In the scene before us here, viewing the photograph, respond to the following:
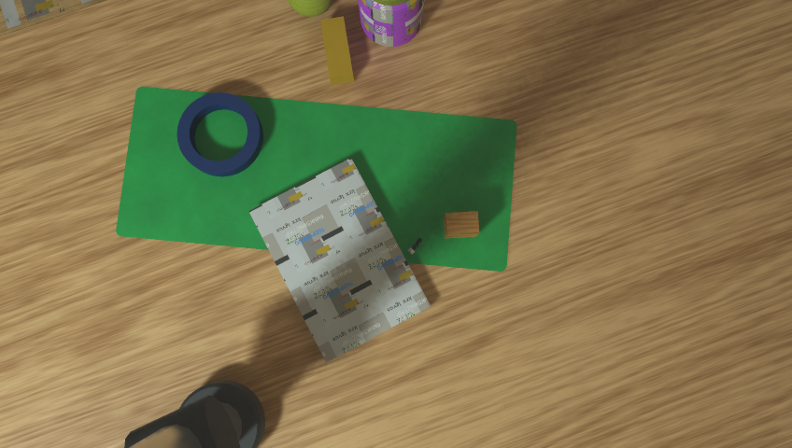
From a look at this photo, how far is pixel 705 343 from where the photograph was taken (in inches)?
33.88

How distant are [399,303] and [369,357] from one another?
8.1 cm

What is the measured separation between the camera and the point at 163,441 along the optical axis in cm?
59.5

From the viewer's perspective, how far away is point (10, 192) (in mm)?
884

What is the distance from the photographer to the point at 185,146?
86.6 centimetres

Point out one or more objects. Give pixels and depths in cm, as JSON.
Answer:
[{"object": "block", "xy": [337, 50], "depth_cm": 87.9}, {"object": "book", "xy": [339, 259], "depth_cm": 85.6}]

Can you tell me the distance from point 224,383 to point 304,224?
222 mm

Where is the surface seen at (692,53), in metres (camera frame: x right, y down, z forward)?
(0.405, -0.233, 0.908)

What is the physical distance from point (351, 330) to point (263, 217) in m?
0.186

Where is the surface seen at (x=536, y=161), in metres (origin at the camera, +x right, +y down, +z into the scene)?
(0.188, -0.083, 0.889)

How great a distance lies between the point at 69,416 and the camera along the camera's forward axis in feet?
2.785

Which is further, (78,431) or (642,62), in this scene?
(642,62)

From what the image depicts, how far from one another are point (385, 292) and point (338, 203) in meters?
0.130

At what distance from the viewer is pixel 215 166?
863mm

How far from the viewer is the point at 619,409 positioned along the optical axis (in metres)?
0.850

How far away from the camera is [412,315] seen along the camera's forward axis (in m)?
0.848

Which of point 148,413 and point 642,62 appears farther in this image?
point 642,62
